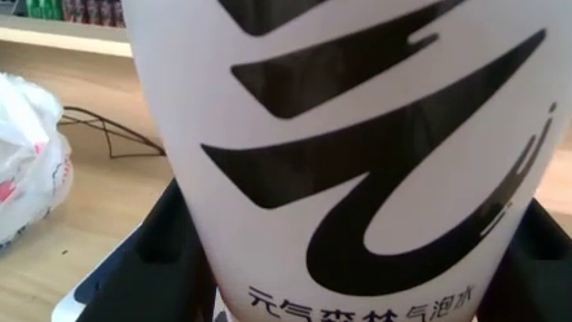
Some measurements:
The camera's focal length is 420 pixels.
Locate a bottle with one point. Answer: [373, 73]
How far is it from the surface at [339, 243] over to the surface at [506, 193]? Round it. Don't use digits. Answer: one inch
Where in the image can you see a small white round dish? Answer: no small white round dish in this image
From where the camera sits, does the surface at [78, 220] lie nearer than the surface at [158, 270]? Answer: nope
